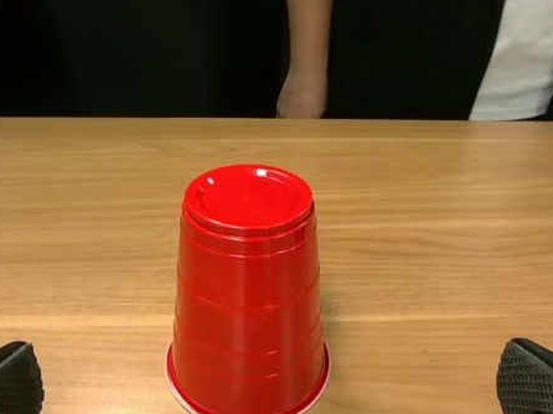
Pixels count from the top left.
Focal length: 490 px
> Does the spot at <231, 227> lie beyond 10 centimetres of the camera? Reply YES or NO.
YES
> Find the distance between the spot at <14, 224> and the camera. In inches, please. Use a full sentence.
In camera coordinates, the spot at <14, 224> has a depth of 15.5 inches.
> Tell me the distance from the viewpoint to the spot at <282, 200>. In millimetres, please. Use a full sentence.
The distance from the camera to the spot at <282, 200> is 226 millimetres.
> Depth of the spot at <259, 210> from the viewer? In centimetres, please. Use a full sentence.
The range from the camera to the spot at <259, 210> is 21.8 centimetres.
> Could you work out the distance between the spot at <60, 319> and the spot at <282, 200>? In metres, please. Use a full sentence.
The actual distance between the spot at <60, 319> and the spot at <282, 200> is close to 0.179 metres.
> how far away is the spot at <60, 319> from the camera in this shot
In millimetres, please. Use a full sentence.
Relative to the camera, the spot at <60, 319> sits at a depth of 307 millimetres.
